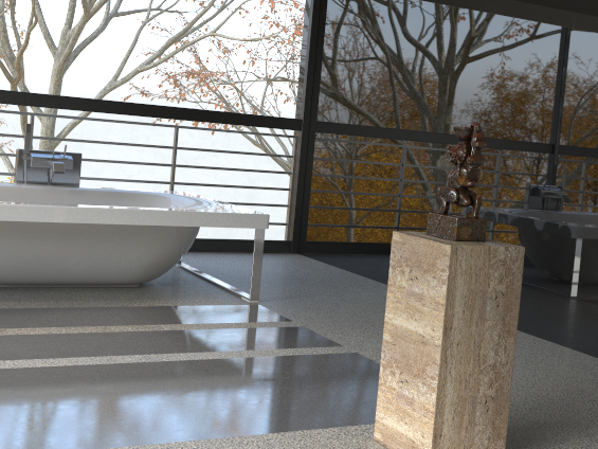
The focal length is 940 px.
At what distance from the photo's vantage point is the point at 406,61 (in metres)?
6.26

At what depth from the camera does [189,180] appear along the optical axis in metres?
8.90

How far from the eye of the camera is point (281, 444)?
3.03 m

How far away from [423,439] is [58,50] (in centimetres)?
1762

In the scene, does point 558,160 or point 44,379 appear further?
point 558,160

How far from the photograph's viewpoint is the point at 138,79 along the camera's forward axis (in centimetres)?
861

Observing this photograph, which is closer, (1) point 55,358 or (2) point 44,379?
(2) point 44,379

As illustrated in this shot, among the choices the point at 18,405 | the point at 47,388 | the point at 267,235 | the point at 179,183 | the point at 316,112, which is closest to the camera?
the point at 18,405

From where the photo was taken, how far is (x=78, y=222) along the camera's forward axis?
489 cm

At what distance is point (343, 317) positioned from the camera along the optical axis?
516cm

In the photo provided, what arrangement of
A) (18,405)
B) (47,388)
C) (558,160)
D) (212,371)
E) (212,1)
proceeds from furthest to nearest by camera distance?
1. (212,1)
2. (558,160)
3. (212,371)
4. (47,388)
5. (18,405)

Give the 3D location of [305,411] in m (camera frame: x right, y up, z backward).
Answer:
(0.03, -0.67, -3.40)

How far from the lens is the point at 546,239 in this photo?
4980 mm

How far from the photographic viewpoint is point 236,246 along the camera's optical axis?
7388 mm

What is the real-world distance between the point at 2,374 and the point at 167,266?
2018 millimetres

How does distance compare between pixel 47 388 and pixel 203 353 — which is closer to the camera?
pixel 47 388

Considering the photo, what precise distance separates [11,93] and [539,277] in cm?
376

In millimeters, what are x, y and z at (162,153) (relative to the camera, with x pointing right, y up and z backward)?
(-1241, 657, -8668)

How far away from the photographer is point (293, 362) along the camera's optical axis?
13.4ft

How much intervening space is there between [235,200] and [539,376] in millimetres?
5397

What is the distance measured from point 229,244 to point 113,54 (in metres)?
2.30

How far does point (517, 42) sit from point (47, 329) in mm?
2944

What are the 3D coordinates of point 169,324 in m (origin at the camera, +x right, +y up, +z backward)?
(-0.62, -0.48, -4.65)
